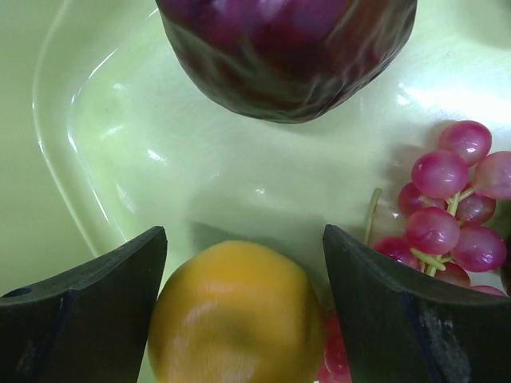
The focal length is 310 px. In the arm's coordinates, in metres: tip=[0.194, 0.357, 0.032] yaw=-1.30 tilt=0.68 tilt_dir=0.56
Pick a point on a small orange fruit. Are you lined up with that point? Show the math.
Small orange fruit: pixel (235, 315)
Going straight down, the gripper lands at: (244, 234)
Error right in the image ≈ 0.007 m, ignoring height (the point only appears left of the landing spot because of the viewpoint)
Error up in the image ≈ -0.015 m
Image right, in the arm's axes = (cos(yaw), sin(yaw)) = (cos(-1.30), sin(-1.30)) = (0.267, -0.964)
Image up, in the arm's axes = (-sin(yaw), cos(yaw)) = (0.964, 0.267)
Move = error right × image right + error up × image up = 0.007 × (0.267, -0.964) + (-0.015) × (0.964, 0.267) = (-0.013, -0.011) m
New position = tip + move = (0.194, 0.357) + (-0.013, -0.011) = (0.181, 0.346) m
Distance to move = √((-0.013)² + (-0.011)²) = 0.017 m
Lined up (within 0.02 m)? 0.017 < 0.02, so yes
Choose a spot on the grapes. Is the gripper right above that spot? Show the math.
Grapes: pixel (447, 207)
Going straight down, the gripper lands at: (244, 234)
Error right in the image ≈ 0.085 m
Error up in the image ≈ 0.018 m
Image right, in the arm's axes = (cos(yaw), sin(yaw)) = (cos(-1.30), sin(-1.30)) = (0.267, -0.964)
Image up, in the arm's axes = (-sin(yaw), cos(yaw)) = (0.964, 0.267)
Move = error right × image right + error up × image up = 0.085 × (0.267, -0.964) + 0.018 × (0.964, 0.267) = (0.040, -0.077) m
New position = tip + move = (0.194, 0.357) + (0.040, -0.077) = (0.234, 0.280) m
Distance to move = √(0.040² + (-0.077)²) = 0.087 m
Lined up (within 0.02 m)? 0.087 ≥ 0.02, so no
